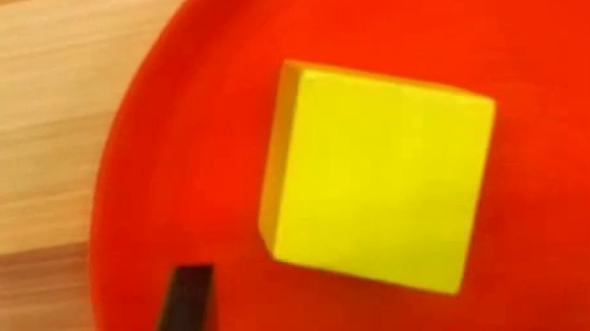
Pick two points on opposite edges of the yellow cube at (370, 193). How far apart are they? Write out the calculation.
True size ≈ 4.1 cm
Edges: (355, 277), (392, 76)
Size in the image = sqrt((392 - 355)^2 + (277 - 76)^2) = 204 px
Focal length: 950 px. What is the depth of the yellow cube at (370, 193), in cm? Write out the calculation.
Distance = focal length * true size / size in the image = 950 * 4.1 / 204 = 19.1 cm
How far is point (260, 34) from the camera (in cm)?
22.1
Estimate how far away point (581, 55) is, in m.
0.213
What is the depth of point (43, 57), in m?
0.234
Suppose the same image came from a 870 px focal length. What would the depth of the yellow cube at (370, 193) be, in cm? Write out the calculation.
Distance = focal length * true size / size in the image = 870 * 4.1 / 204 = 17.5 cm
